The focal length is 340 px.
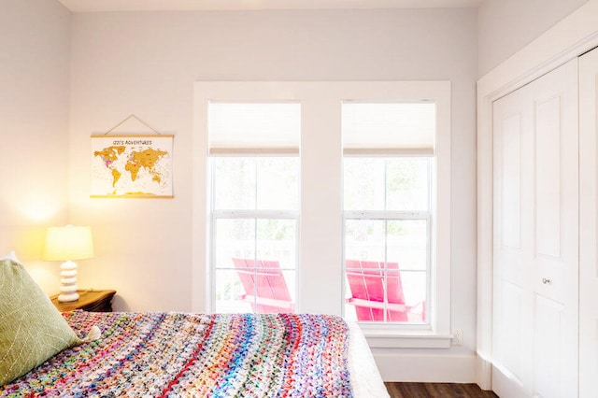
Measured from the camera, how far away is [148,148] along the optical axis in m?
2.64

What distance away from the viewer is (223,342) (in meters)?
1.48

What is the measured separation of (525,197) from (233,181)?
79.6 inches

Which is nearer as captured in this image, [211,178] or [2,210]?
[2,210]

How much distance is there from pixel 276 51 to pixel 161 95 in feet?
3.12

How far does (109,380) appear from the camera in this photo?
1150 millimetres

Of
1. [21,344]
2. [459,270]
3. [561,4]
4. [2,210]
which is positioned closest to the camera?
[21,344]

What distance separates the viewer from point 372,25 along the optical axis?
2.59m

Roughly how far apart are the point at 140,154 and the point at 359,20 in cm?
197

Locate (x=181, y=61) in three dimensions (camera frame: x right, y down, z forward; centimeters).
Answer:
(-91, -107, 264)

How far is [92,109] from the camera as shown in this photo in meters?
2.66

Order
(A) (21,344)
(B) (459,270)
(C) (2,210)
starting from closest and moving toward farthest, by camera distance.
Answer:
(A) (21,344) → (C) (2,210) → (B) (459,270)

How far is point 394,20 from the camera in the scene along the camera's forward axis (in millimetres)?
2586

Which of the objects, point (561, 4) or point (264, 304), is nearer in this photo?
point (561, 4)

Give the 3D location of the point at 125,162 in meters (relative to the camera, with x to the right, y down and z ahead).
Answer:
(-1.35, -0.29, 2.64)

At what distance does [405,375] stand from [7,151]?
10.2 feet

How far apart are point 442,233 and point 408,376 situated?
1106 mm

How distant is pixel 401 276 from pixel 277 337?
1443 mm

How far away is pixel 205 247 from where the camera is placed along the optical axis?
262cm

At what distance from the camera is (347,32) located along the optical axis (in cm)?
260

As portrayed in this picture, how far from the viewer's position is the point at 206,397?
105 cm

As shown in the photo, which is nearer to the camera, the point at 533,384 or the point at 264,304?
the point at 533,384

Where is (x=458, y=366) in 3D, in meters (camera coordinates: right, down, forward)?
(1.19, 1.25, 2.54)
